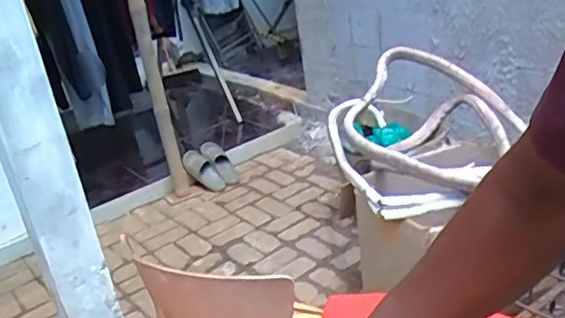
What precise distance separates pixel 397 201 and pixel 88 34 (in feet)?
4.643

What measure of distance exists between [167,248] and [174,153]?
0.536m

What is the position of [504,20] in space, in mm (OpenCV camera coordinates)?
(846, -528, 2240)

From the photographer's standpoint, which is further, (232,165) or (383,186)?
(232,165)

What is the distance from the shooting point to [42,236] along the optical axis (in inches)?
59.99

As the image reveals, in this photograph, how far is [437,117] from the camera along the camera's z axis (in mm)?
2103

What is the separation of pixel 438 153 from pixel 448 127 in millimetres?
114

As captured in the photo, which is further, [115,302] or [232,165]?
[232,165]

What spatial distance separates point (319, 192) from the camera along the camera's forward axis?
104.04 inches

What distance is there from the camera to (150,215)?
2634 millimetres

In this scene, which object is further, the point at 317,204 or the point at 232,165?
the point at 232,165

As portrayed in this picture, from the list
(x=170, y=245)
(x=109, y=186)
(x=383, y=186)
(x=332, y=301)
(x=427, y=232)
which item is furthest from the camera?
(x=109, y=186)

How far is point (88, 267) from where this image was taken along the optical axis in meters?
1.672

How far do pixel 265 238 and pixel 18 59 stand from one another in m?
1.233

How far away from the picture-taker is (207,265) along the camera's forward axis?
7.505ft

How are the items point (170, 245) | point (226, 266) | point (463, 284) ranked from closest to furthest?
point (463, 284)
point (226, 266)
point (170, 245)

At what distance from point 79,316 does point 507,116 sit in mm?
1432

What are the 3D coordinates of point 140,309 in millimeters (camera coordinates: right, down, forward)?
(-505, 532, 2094)

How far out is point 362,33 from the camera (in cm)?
283.1

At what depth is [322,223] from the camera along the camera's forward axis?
2426 mm

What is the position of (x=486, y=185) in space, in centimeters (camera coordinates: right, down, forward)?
(16.2, 2.1, 46.7)

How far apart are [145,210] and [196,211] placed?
0.238 metres

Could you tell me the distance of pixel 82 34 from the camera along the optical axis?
7.326 feet
